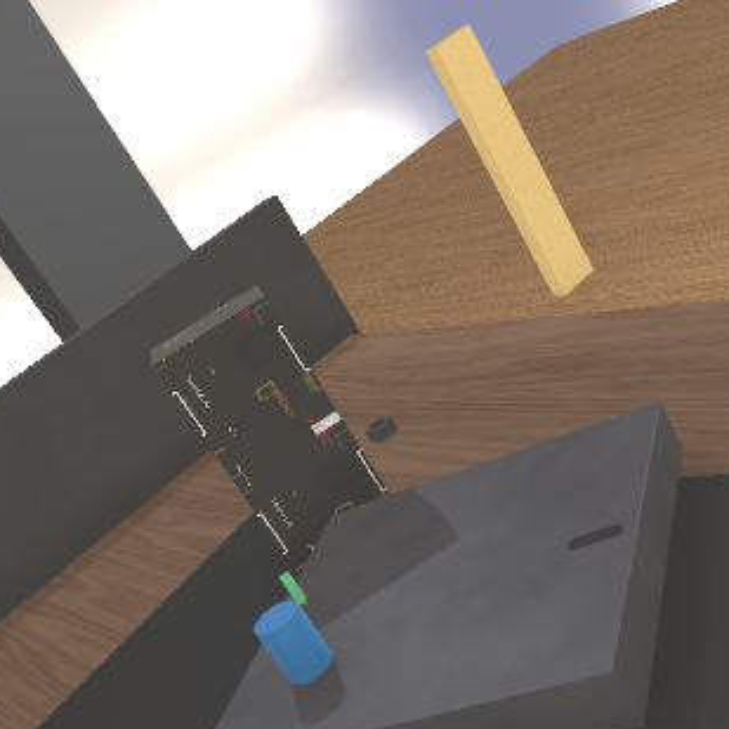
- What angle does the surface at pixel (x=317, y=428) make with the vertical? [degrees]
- 0°
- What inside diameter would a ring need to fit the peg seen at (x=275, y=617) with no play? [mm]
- 24 millimetres
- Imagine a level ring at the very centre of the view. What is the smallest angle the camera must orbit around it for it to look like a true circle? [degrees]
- 73°
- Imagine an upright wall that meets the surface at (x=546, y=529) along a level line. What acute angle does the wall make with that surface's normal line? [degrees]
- 0°
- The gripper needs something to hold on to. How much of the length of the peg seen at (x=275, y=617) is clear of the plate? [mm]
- 32 millimetres
